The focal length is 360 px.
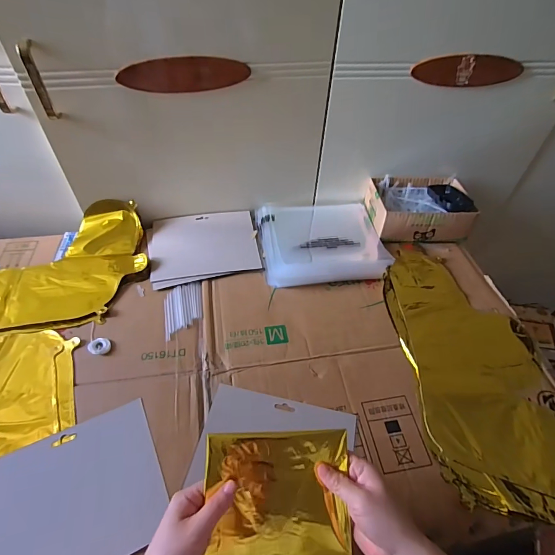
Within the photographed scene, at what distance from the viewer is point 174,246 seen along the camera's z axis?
0.681 meters

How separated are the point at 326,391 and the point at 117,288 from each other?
383 millimetres

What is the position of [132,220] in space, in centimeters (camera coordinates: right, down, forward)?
(-27.5, -10.9, 68.2)

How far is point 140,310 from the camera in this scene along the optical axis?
0.592m

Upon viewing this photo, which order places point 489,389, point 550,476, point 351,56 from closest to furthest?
point 550,476 → point 489,389 → point 351,56

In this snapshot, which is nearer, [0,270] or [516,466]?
[516,466]

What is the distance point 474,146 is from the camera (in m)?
0.753

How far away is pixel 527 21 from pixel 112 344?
89.3 cm

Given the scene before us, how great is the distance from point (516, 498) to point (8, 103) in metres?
0.882

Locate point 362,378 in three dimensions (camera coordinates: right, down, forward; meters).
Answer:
(0.125, 0.150, 0.532)

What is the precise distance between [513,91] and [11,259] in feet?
3.230

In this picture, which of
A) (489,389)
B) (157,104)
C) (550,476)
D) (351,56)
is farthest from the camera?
(351,56)

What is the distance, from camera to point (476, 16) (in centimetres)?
67.3

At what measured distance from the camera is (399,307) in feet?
2.004

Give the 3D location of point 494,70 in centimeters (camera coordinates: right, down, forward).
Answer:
(37.0, -35.3, 61.3)

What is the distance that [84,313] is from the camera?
1.900 feet

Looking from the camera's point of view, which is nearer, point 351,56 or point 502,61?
point 502,61

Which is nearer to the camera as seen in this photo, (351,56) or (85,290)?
(85,290)

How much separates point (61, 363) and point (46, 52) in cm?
43.7

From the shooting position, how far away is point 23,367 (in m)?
0.521

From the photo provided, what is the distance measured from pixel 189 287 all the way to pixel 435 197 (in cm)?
50.5

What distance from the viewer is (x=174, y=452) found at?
1.492 ft

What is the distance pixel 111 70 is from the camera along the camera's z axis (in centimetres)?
54.8
